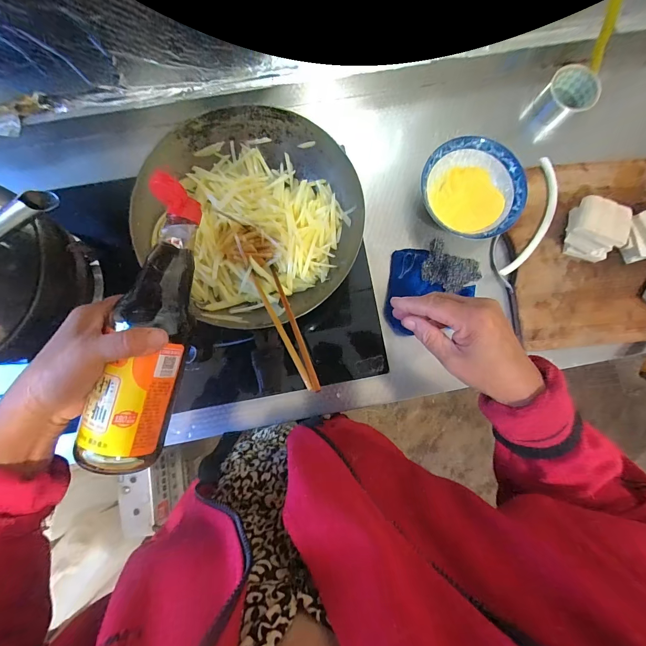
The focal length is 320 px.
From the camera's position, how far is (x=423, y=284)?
0.543m

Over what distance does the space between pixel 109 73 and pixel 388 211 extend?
51.0 centimetres

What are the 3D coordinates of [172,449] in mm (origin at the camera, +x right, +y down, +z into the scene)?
(-486, 406, 1025)

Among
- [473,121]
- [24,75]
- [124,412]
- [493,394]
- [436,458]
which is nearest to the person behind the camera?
[124,412]

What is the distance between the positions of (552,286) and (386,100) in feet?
1.545

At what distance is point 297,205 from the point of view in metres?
0.464

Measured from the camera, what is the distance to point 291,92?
59.5cm

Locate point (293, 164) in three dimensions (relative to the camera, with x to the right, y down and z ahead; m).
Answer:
(-0.045, -0.243, 0.490)

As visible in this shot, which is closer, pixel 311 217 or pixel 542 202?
pixel 311 217

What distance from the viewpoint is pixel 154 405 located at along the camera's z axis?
270 mm

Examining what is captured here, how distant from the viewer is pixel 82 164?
0.646m

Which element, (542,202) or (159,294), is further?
(542,202)

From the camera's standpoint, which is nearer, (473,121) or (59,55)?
(59,55)

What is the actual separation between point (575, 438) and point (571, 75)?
682mm

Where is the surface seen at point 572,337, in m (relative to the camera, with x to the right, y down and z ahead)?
(0.447, 0.026, 0.570)

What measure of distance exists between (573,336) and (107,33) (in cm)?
88.4

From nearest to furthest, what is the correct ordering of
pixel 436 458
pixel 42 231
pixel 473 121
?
pixel 42 231 → pixel 473 121 → pixel 436 458

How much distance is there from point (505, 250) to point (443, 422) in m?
0.845

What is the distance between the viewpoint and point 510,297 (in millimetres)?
571

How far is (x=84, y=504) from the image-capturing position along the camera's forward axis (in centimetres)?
98.5

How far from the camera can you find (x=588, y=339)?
1.884 feet

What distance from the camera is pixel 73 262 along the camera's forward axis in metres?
0.499

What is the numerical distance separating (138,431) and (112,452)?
0.023 metres
